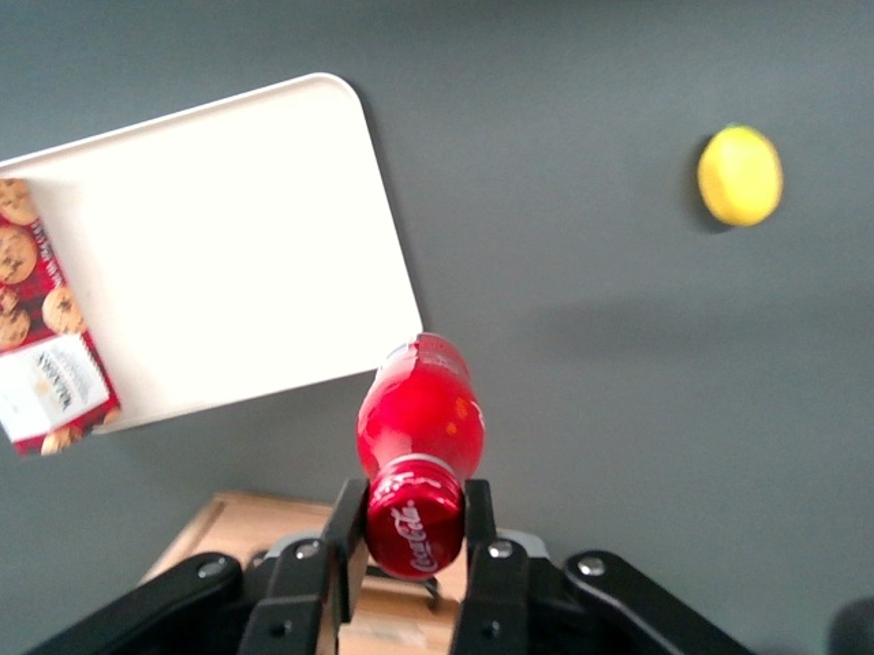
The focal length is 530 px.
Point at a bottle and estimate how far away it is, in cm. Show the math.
Position in the image: (419, 416)
Opposite edges: (359, 456), (480, 456)
Apparent span = 480 - 359 = 121 px
Actual span ≈ 4.1 cm
Depth = focal length · actual span / apparent span = 530 · 4.1 / 121 = 18.0 cm
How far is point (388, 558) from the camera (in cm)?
13.4
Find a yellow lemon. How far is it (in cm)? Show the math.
Position in the image: (739, 164)
Opposite edges: (740, 126), (740, 225)
Apparent span = 225 - 126 = 99 px
Actual span ≈ 8.0 cm
Depth = focal length · actual span / apparent span = 530 · 8.0 / 99 = 42.8 cm
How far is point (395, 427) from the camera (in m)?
0.171
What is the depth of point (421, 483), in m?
0.131
